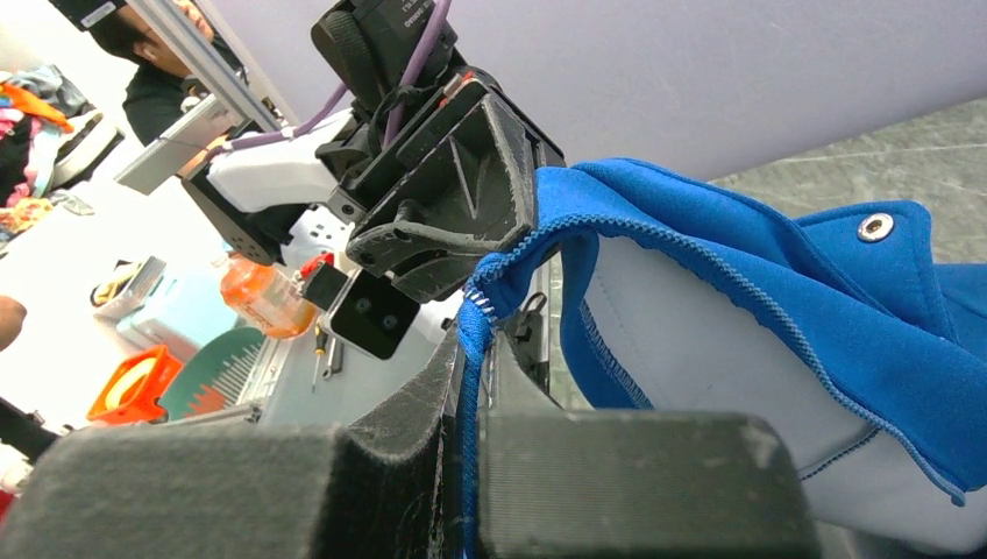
The silver snap at (875, 227) vs the zipper teeth at (484, 276), which is nearer the lens?
Answer:
The zipper teeth.
Would you mind estimating how wide the orange bottle at (258, 291) is? Report lengths in mm.
Answer:
101mm.
